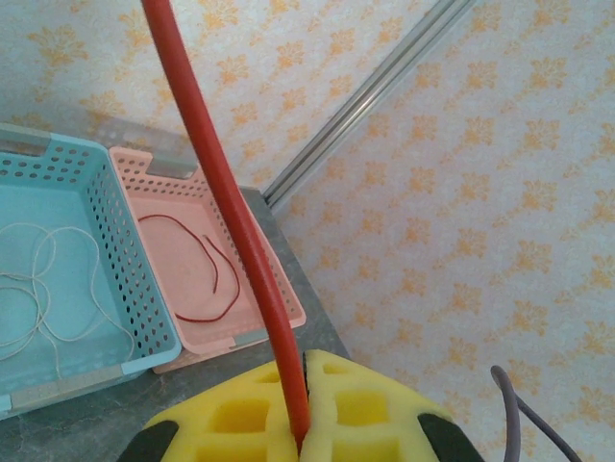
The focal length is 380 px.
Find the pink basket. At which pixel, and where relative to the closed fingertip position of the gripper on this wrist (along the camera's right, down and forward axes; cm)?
(216, 326), offset (-12.2, 9.8, 43.4)

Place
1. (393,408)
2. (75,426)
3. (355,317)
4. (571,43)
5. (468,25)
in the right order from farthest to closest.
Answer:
1. (355,317)
2. (468,25)
3. (571,43)
4. (75,426)
5. (393,408)

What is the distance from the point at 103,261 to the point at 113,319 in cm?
7.7

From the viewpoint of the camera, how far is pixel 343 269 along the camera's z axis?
2.572ft

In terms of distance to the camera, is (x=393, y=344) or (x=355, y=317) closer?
(x=393, y=344)

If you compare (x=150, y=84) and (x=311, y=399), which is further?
(x=150, y=84)

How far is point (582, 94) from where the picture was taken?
1.791 feet

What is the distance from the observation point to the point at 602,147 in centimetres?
53.1

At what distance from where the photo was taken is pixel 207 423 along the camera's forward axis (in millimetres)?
62

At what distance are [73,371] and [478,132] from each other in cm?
65.9

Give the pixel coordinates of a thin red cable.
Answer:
[223, 188]

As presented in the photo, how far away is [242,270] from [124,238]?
21.2cm

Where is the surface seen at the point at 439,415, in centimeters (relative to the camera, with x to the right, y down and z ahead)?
(2.3, 3.0, 6.2)

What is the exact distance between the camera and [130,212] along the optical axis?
1.443 ft

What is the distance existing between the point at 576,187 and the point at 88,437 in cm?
68.4

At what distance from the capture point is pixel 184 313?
0.505 meters

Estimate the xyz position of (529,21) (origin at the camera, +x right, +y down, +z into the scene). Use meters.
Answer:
(0.357, -0.330, 0.588)

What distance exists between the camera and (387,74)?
2.309ft

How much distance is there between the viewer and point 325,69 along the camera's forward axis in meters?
0.650
